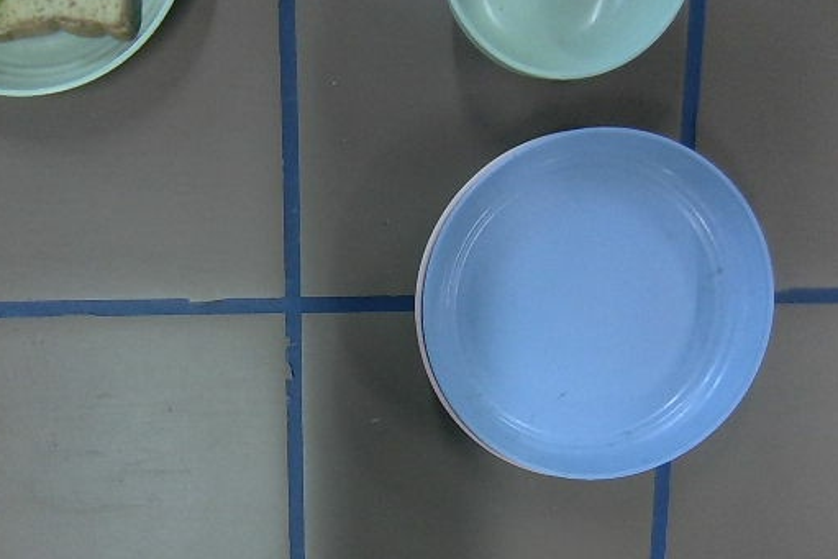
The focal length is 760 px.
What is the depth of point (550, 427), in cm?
47.8
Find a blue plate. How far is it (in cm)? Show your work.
Pixel: (596, 282)
Endpoints: (417, 303), (773, 303)
Size in pixels = 773 - 417 = 356 px
Physical size ≈ 20.9 cm
Depth = focal length × physical size / size in pixels = 760 × 20.9 / 356 = 44.6 cm
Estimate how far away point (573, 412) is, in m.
0.48
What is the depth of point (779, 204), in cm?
47.4
